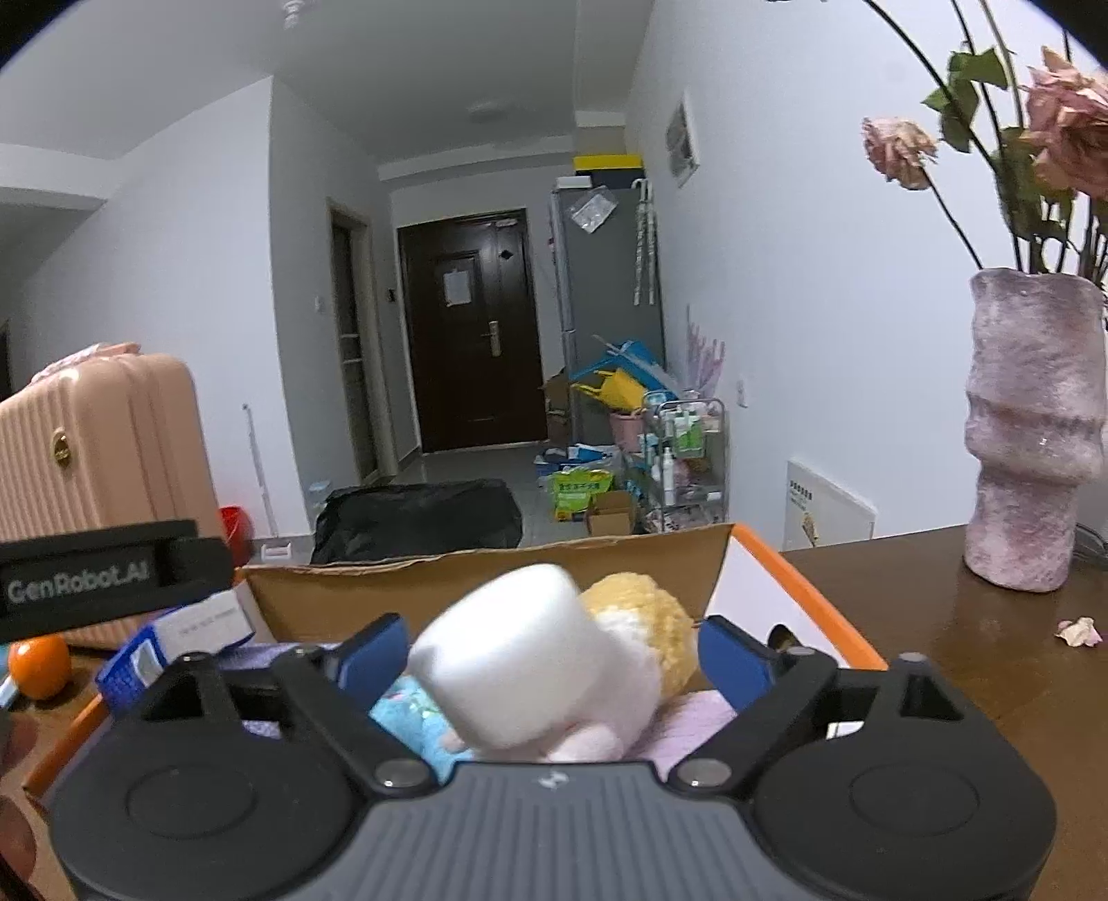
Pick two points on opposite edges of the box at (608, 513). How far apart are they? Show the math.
Actual size ≈ 18.7 cm
Endpoints: (586, 514), (633, 512)
Apparent size = sqrt((633 - 586)^2 + (514 - 512)^2) = 47 px
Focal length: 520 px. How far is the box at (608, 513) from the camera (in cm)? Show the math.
Depth = focal length * actual size / apparent size = 520 * 18.7 / 47 = 206.9 cm
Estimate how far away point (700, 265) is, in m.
1.852
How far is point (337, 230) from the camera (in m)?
3.172
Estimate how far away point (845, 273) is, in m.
0.857
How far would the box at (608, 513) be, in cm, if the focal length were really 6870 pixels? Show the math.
Depth = focal length * actual size / apparent size = 6870 * 18.7 / 47 = 2733.4 cm
